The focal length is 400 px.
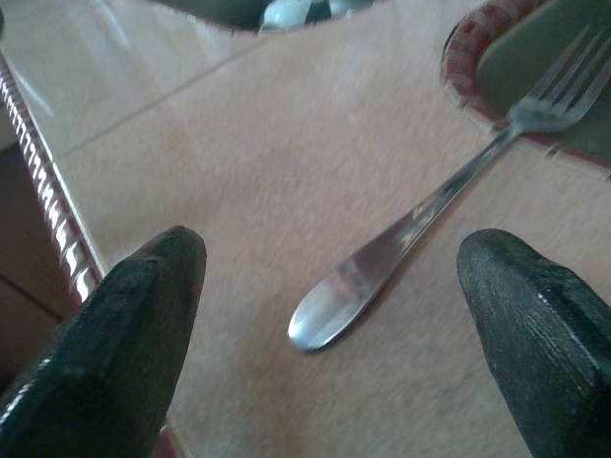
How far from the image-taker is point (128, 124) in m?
0.218

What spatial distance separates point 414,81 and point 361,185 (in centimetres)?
6.8

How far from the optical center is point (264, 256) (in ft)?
0.433

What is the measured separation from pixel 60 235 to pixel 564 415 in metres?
0.183

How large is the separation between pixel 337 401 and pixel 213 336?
0.136 feet

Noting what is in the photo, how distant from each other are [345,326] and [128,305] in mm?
61

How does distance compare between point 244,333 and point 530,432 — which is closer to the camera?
point 530,432

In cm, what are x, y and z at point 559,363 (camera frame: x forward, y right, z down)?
(6.3, 4.0, 2.1)

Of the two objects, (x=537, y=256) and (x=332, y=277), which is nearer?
(x=537, y=256)

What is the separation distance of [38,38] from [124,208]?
13.27 inches

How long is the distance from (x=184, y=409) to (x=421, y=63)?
0.564 feet

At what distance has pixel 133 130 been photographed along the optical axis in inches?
8.35

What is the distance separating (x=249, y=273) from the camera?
0.129 m

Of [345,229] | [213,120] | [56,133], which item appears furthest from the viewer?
[56,133]

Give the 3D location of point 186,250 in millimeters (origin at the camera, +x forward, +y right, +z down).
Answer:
(89, -27, 5)

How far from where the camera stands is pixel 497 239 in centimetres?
8.9

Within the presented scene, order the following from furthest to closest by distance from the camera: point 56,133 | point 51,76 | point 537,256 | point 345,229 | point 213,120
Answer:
1. point 51,76
2. point 56,133
3. point 213,120
4. point 345,229
5. point 537,256

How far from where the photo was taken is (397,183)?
0.139m

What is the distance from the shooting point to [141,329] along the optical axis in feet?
0.212

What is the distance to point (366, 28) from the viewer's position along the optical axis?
0.733 ft

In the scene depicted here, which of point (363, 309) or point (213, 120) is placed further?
point (213, 120)

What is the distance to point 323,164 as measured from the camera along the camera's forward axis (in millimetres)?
154

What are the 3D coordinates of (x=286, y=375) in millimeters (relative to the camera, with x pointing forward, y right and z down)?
(104, -5, 38)
